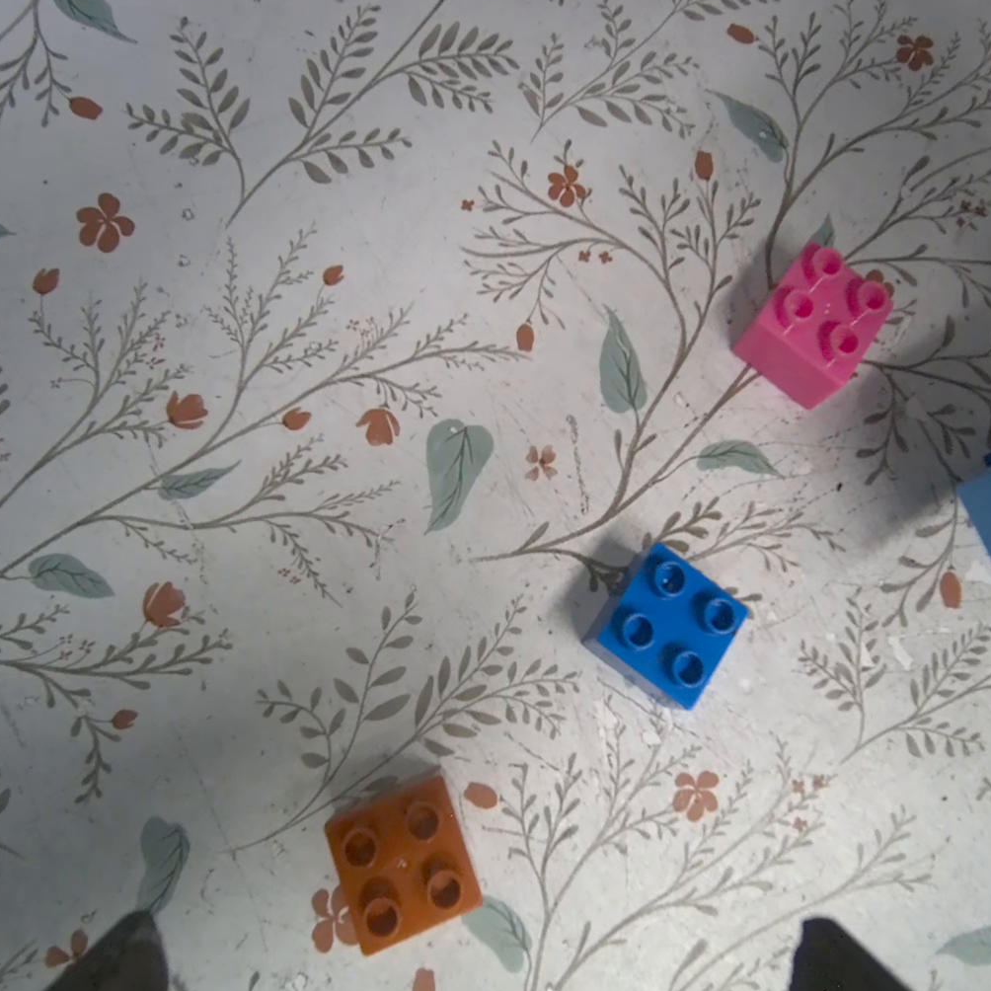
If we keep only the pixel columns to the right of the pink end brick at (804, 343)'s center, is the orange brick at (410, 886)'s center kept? No
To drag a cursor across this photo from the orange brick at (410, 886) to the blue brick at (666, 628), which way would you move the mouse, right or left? Right
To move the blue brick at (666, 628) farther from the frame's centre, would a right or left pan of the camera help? Left
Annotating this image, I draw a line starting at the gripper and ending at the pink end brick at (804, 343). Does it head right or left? Right
